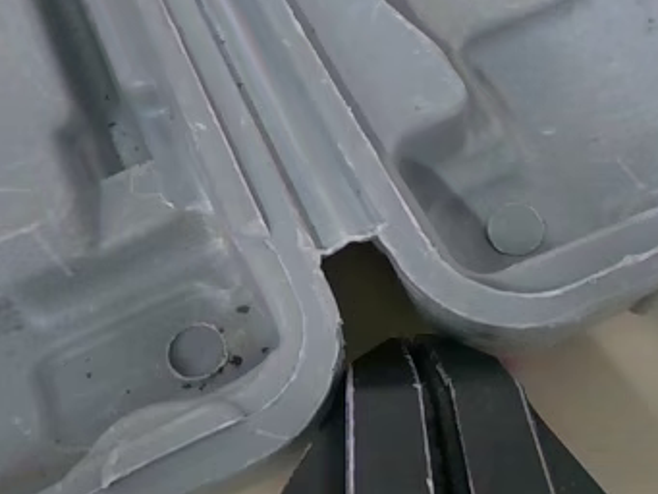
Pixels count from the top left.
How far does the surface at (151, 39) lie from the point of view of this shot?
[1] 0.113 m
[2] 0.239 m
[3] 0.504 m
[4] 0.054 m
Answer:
[1]
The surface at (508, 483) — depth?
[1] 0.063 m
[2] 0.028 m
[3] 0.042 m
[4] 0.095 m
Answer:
[1]
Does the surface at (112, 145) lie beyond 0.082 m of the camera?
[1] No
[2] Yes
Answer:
[2]
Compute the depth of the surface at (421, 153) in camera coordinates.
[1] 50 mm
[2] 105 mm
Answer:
[2]
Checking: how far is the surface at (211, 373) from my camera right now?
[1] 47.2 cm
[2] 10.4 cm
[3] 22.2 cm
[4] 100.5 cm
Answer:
[2]
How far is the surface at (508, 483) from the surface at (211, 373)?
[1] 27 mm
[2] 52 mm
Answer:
[2]
